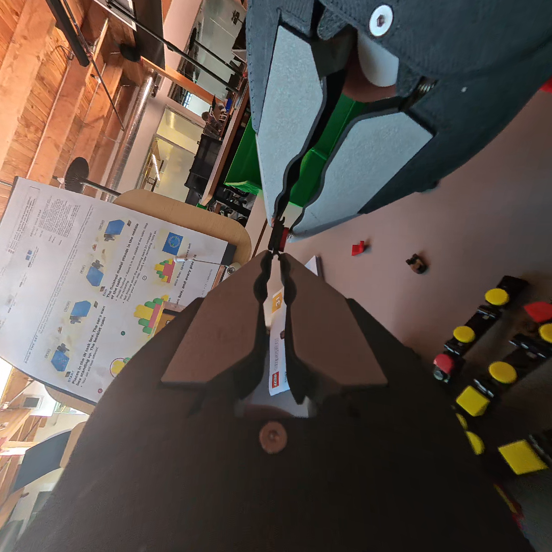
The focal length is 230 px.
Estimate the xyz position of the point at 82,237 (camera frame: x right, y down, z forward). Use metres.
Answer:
(-0.305, -0.061, 0.366)

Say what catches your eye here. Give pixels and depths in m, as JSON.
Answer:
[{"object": "illustrated sheet", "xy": [89, 268], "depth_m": 0.358}]

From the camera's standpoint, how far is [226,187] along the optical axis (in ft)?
5.98

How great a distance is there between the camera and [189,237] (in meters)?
0.35

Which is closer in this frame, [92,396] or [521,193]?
[521,193]

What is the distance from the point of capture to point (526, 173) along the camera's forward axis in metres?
0.13

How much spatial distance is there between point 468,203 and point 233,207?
6.468 ft

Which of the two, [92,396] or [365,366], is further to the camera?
[92,396]

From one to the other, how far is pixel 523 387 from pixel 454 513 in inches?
3.89

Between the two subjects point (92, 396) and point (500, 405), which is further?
point (92, 396)

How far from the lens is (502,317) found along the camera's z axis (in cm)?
11.5

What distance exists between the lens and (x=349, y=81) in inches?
4.17

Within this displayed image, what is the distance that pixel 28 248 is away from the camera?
1.290 ft

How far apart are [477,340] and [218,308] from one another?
12.6cm

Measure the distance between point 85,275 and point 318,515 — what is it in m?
0.44

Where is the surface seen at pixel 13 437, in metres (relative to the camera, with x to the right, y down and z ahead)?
(-5.329, 3.283, 4.710)

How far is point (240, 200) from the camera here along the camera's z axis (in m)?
2.73

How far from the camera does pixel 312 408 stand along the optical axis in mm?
197
